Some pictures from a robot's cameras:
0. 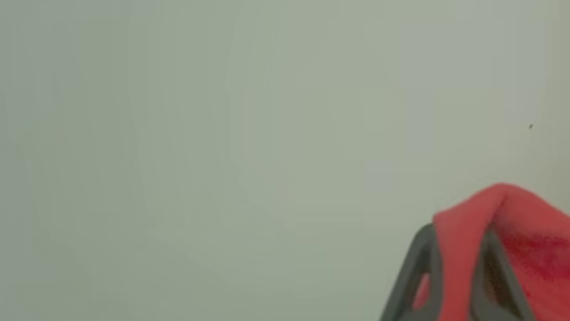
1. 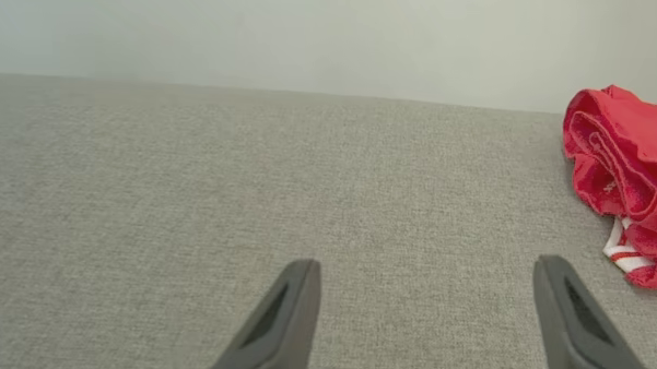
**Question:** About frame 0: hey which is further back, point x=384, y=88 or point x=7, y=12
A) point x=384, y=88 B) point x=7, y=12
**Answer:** A

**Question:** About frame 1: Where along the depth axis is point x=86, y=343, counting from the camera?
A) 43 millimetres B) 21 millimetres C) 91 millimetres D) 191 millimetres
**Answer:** D

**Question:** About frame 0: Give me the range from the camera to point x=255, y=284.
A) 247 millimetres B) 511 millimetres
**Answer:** B

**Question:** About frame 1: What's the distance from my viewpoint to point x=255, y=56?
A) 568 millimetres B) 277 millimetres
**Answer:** A

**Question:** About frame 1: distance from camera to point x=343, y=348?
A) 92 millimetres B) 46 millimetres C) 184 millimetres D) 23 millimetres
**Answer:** C

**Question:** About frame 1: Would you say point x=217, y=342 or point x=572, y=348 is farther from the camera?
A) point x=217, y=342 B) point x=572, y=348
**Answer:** A

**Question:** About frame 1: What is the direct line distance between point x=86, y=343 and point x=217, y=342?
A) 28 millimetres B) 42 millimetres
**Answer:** B

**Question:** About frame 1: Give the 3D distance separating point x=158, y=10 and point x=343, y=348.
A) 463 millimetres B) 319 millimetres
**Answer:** A

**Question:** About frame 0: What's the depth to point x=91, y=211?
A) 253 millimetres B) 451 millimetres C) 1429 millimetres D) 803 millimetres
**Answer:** B

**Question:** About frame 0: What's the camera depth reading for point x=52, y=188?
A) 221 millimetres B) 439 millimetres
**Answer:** B

